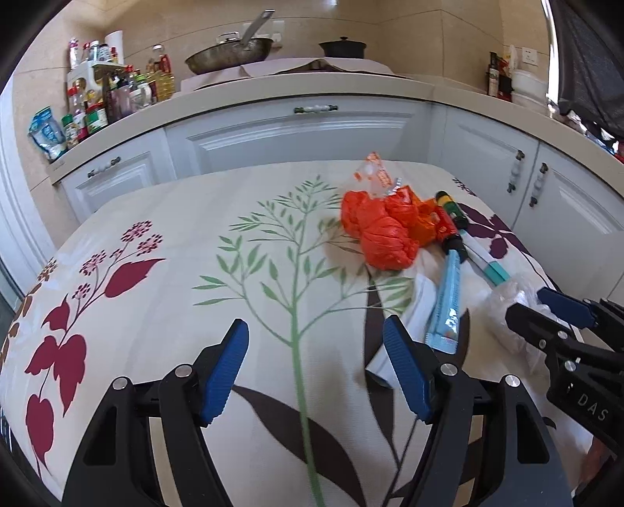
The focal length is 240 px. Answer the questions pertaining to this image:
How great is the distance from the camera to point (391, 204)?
0.184 meters

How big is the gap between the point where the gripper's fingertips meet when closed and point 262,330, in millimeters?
45

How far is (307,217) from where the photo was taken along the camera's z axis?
259 mm

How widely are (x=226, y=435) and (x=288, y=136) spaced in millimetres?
636

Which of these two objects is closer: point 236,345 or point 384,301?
point 236,345

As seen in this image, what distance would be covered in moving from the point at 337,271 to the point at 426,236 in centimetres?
8.8

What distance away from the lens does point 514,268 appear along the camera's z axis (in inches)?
7.12

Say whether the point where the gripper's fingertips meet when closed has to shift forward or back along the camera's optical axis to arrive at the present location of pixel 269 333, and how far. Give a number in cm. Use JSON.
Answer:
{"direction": "forward", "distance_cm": 2.3}

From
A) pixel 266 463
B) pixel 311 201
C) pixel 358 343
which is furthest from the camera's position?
pixel 311 201

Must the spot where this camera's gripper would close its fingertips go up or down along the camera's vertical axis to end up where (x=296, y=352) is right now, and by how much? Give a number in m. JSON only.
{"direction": "down", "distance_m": 0.022}

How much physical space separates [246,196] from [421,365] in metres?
0.299

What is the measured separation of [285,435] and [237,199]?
28.7 cm

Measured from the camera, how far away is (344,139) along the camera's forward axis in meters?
0.623

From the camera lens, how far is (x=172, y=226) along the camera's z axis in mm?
271

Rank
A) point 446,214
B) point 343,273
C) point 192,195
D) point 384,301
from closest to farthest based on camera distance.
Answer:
point 384,301
point 343,273
point 446,214
point 192,195

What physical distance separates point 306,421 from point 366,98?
28.18 inches

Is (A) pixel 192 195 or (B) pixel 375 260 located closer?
(B) pixel 375 260

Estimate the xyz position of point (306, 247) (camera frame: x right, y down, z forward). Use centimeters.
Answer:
(-0.8, -1.4, 22.0)

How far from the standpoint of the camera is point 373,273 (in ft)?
0.628

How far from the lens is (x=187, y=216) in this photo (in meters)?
0.286

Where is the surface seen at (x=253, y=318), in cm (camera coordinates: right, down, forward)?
(-4.4, 4.0, 16.3)

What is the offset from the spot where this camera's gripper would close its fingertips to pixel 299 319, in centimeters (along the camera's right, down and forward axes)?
(-1.1, 0.5, 3.1)

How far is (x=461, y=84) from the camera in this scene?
1.993ft

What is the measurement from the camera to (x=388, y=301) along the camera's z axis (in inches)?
6.66

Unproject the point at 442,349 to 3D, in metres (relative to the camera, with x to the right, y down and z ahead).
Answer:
(0.083, 0.057, 0.134)

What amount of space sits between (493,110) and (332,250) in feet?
1.985
